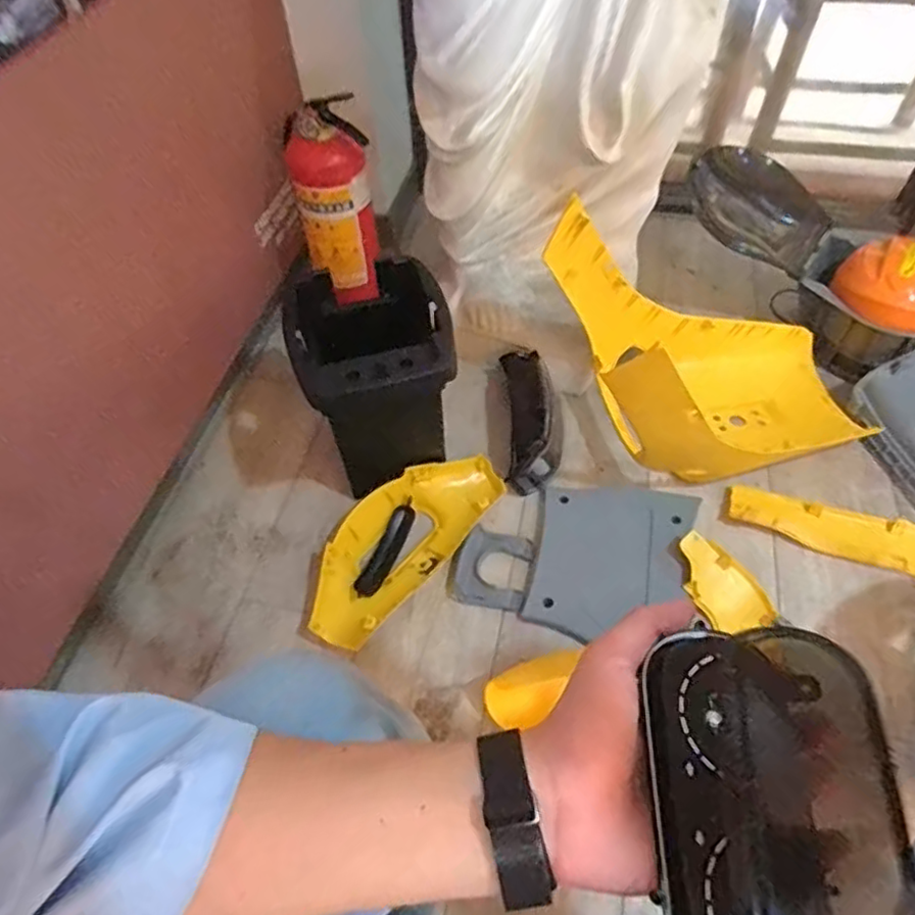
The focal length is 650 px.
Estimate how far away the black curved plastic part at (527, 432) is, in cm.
111.5
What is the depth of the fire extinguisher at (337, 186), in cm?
112.3
